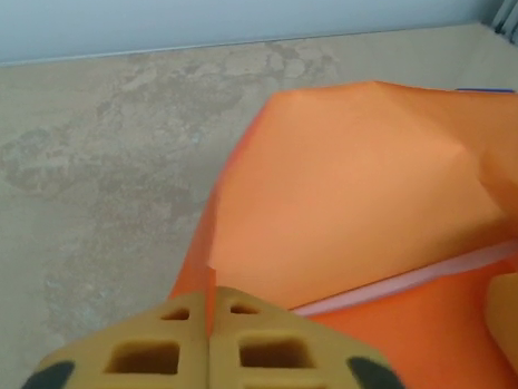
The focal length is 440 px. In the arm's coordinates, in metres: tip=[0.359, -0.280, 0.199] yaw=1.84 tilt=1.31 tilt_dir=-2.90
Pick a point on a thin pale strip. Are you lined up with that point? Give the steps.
Thin pale strip: pixel (443, 270)
Where the gripper would land if it went straight down: below the image
Gap right in the image ≈ 0.078 m
Gap up in the image ≈ 0.031 m
Image right, in the arm's axes = (cos(yaw), sin(yaw)) = (cos(1.84), sin(1.84)) = (-0.266, 0.964)
Image up, in the arm's axes = (-sin(yaw), cos(yaw)) = (-0.964, -0.266)
Move = gap right * image right + gap up * image up = 0.078 * (-0.266, 0.964) + 0.031 * (-0.964, -0.266) = (-0.051, 0.067) m
Goal = tip + move = (0.359, -0.280) + (-0.051, 0.067) = (0.308, -0.213) m
Distance to move = sqrt((-0.051)^2 + 0.067^2) = 0.084 m
Lined up (within 0.02 m)? 0.084 >= 0.02, so no
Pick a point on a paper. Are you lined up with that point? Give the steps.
Paper: pixel (354, 186)
Where the gripper would land if it went straight down: below the image
Gap right in the image ≈ 0.044 m
Gap up in the image ≈ 0.042 m
Image right, in the arm's axes = (cos(yaw), sin(yaw)) = (cos(1.84), sin(1.84)) = (-0.266, 0.964)
Image up, in the arm's axes = (-sin(yaw), cos(yaw)) = (-0.964, -0.266)
Move = gap right * image right + gap up * image up = 0.044 * (-0.266, 0.964) + 0.042 * (-0.964, -0.266) = (-0.052, 0.031) m
Goal = tip + move = (0.359, -0.280) + (-0.052, 0.031) = (0.307, -0.249) m
Distance to move = sqrt((-0.052)^2 + 0.031^2) = 0.061 m
Lined up (within 0.02 m)? 0.061 >= 0.02, so no
